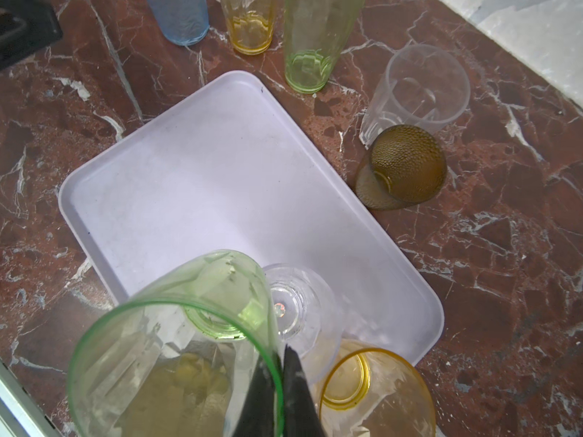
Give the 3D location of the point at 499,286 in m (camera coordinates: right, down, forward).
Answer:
(0.247, 0.075, 0.311)

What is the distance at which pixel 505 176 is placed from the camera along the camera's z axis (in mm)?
345

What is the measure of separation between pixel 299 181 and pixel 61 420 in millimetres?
333

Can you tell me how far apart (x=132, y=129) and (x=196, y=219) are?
0.449 feet

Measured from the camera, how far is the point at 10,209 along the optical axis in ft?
0.84

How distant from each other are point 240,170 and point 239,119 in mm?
65

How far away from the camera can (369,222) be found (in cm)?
29.6

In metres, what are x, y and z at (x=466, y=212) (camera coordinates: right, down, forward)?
(0.220, -0.007, 0.327)

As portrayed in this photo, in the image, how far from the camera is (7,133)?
0.27 metres

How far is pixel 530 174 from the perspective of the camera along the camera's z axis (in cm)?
35.1

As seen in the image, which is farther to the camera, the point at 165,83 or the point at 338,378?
the point at 165,83

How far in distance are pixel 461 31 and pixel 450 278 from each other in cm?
34.9

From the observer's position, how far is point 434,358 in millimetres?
282

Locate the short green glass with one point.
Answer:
(177,341)

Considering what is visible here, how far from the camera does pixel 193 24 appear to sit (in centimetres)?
30.6

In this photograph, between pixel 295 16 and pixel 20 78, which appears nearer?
pixel 295 16

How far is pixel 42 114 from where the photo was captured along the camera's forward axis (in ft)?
0.93

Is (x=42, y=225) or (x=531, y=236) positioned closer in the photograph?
(x=42, y=225)
